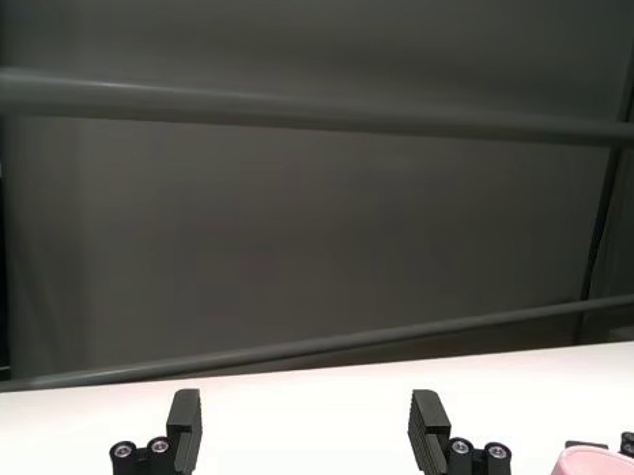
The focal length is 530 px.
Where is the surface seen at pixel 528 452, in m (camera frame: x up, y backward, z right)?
(-0.154, -0.385, 0.151)

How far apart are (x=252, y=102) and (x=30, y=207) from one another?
1.239ft

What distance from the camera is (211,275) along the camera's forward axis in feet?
2.968

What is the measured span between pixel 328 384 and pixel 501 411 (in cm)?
14.2

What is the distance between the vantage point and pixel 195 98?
0.616 m

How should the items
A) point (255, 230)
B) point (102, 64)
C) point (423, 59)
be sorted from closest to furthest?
point (102, 64), point (255, 230), point (423, 59)

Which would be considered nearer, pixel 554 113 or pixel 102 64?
pixel 102 64

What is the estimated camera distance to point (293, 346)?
808mm

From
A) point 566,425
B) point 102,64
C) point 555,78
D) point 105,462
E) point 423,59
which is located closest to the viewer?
point 105,462

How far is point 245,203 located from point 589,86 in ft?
2.843

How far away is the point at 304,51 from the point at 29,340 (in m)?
0.647

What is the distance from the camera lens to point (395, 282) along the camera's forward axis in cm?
111.6

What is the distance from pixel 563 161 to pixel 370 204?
1.773 feet

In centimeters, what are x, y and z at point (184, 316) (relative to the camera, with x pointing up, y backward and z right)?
(-13.6, -89.9, -22.9)

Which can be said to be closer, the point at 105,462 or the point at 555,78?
the point at 105,462

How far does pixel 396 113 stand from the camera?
0.747m

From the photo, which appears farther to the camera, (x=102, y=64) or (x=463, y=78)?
(x=463, y=78)

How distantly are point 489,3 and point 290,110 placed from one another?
60.7 cm

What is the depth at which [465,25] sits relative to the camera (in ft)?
3.458

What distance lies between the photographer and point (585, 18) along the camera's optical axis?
1202 millimetres

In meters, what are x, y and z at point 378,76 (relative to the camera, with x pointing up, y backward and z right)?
(0.289, -0.984, 0.110)

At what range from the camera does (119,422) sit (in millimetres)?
366

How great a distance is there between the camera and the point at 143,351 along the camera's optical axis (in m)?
0.878
